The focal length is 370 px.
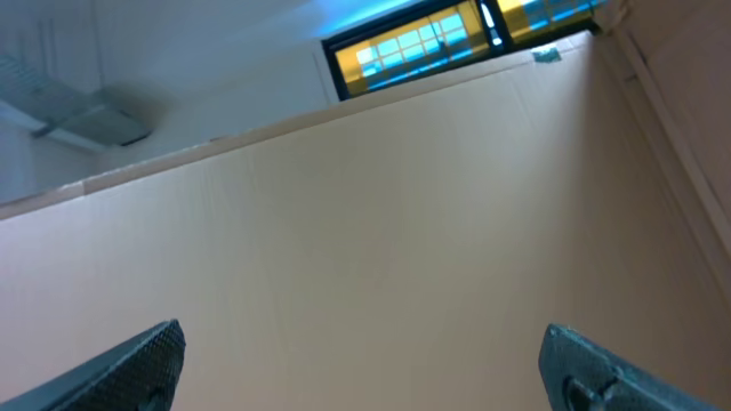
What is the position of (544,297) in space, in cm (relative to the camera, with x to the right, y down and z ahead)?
(31.5, 16.1, 63.8)

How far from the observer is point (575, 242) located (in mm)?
650

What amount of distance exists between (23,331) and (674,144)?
1255 mm

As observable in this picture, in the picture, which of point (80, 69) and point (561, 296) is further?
point (80, 69)

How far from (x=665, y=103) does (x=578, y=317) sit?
1.297ft

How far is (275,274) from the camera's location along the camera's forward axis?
0.698 metres

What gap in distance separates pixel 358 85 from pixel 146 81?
58.81 inches

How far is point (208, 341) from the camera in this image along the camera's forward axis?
0.686 metres

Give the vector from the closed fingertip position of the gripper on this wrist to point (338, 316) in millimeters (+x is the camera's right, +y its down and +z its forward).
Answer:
(-42, 169, 575)

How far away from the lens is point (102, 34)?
99.61 inches

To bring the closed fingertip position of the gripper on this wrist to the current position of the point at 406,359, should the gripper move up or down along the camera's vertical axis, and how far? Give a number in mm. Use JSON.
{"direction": "down", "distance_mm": 234}

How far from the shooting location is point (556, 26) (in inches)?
96.93

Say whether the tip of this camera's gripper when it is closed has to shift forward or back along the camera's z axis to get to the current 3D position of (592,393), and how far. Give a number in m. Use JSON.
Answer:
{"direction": "back", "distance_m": 0.020}

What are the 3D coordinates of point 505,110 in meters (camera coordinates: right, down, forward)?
(0.278, -0.183, 0.716)

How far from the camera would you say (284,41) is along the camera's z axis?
2589 mm

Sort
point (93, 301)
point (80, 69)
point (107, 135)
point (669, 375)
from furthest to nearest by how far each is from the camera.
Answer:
point (107, 135) > point (80, 69) > point (93, 301) > point (669, 375)

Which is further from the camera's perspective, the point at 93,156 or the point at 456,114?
the point at 93,156

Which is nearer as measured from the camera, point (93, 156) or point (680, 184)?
point (680, 184)

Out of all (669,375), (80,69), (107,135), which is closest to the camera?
(669,375)

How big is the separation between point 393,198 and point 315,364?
0.333 meters

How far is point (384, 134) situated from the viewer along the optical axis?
733mm

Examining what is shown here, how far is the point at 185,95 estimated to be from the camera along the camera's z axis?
2723 mm

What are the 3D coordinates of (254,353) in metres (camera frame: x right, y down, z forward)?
(-0.197, 0.272, 0.673)

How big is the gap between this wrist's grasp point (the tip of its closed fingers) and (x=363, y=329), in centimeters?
59.6

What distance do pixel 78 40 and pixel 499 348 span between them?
3237 mm

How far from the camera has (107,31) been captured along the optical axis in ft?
8.279

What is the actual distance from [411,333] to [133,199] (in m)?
0.620
